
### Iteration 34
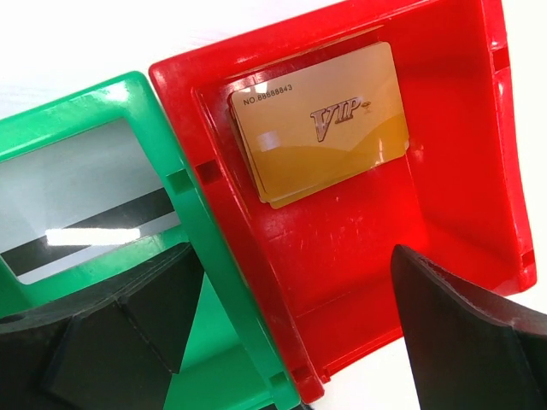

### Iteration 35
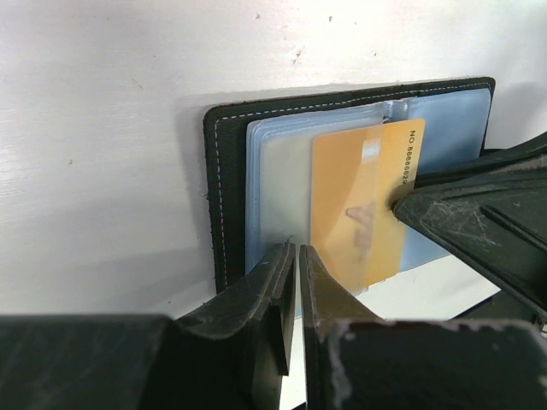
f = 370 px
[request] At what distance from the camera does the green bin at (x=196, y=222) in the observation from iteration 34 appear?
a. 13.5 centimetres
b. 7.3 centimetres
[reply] a. 13.5 centimetres
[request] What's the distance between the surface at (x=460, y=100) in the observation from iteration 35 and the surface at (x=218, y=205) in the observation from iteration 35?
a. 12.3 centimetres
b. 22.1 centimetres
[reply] a. 12.3 centimetres
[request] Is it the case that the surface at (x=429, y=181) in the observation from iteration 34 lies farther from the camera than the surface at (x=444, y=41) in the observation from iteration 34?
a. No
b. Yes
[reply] b. Yes
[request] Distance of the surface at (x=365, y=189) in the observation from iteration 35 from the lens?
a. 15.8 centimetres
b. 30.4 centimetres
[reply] a. 15.8 centimetres
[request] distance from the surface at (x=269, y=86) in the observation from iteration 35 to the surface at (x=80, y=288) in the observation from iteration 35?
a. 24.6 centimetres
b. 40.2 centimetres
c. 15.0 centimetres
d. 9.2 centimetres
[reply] d. 9.2 centimetres
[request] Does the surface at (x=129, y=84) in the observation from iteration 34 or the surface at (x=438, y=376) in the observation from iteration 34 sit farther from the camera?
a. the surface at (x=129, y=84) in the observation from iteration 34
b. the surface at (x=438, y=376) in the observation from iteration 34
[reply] a. the surface at (x=129, y=84) in the observation from iteration 34
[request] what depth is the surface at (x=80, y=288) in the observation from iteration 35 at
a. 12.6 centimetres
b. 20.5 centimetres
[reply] a. 12.6 centimetres
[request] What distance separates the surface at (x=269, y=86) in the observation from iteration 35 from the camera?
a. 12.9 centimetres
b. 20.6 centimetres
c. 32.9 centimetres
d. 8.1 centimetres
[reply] a. 12.9 centimetres
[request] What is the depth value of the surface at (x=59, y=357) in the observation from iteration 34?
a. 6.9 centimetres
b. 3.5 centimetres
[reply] a. 6.9 centimetres
